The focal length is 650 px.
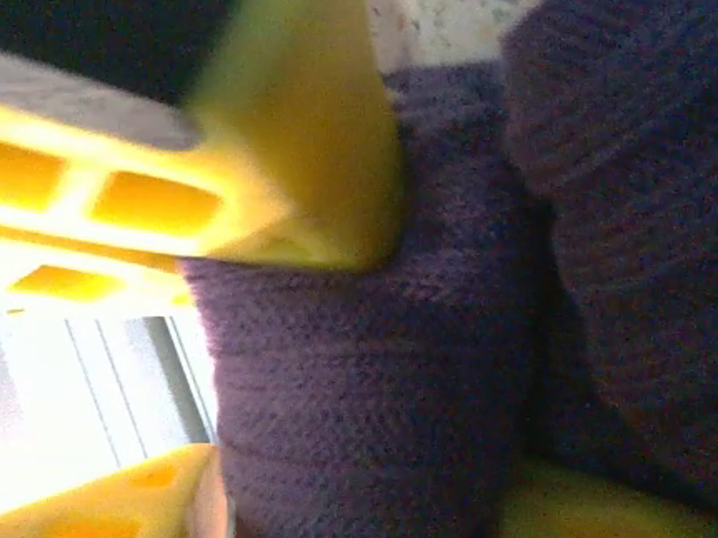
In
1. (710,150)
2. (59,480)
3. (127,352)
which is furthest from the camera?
(59,480)

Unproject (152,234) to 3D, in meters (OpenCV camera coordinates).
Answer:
(-0.019, -0.003, 0.060)

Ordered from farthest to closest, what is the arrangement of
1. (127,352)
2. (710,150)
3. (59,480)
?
(59,480) > (127,352) > (710,150)

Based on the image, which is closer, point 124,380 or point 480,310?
point 480,310

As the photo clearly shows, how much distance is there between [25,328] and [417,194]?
247 mm

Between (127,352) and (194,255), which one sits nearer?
(194,255)

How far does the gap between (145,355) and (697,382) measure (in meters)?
0.164

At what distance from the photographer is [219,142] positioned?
0.152 feet

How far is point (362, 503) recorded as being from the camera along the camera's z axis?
0.067 m

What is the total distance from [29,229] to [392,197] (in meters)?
0.036

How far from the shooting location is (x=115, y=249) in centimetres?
6.7

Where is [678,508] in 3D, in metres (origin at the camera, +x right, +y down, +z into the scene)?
(0.034, 0.026, 0.072)

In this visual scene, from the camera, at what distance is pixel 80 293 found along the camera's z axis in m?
0.077

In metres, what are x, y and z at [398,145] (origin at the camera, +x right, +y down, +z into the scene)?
(0.004, -0.013, 0.070)

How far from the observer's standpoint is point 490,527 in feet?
0.244

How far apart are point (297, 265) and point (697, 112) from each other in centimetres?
4.0

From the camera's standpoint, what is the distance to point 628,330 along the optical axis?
0.066m

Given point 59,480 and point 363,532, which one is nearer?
point 363,532

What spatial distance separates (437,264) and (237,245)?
0.069ft

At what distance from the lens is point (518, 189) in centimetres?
7.0

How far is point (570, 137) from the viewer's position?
0.062 metres

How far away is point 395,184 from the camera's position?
0.230 ft
